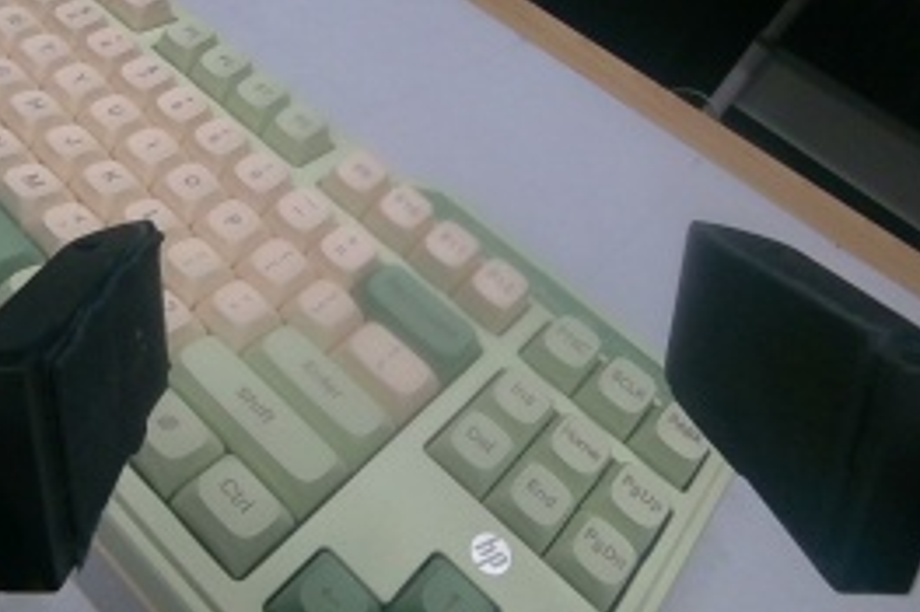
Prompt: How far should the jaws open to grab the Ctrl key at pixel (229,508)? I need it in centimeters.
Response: 2.2 cm

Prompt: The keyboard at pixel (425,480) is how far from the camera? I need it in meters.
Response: 0.189 m

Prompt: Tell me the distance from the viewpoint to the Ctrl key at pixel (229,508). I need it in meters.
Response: 0.165 m

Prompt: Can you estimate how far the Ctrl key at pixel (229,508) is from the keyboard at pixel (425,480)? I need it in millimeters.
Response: 51 mm

